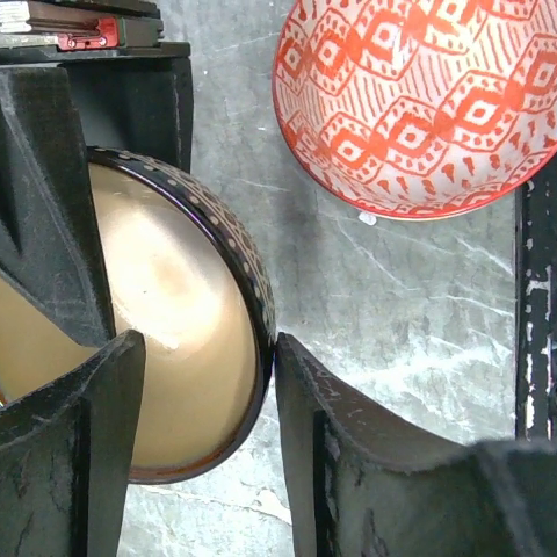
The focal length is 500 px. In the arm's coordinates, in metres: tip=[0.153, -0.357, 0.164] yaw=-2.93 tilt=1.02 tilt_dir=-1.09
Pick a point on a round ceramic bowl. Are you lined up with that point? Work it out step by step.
Round ceramic bowl: pixel (431, 87)
Where the gripper would land if it went straight down: (215, 339)
Offset right in the picture: about 0.061 m
Offset up in the picture: about 0.116 m
Picture right, in the arm's axes = (cos(yaw), sin(yaw)) = (cos(-2.93), sin(-2.93)) = (-0.978, -0.210)
Picture up, in the arm's axes = (-sin(yaw), cos(yaw)) = (0.210, -0.978)
Move = offset right * picture right + offset up * picture up = 0.061 * (-0.978, -0.210) + 0.116 * (0.210, -0.978) = (-0.035, -0.126) m
Target = tip + move = (0.153, -0.357) + (-0.035, -0.126) = (0.118, -0.483) m
Length of the move = sqrt((-0.035)^2 + (-0.126)^2) = 0.131 m
Lined up (within 0.02 m)? 0.131 >= 0.02, so no
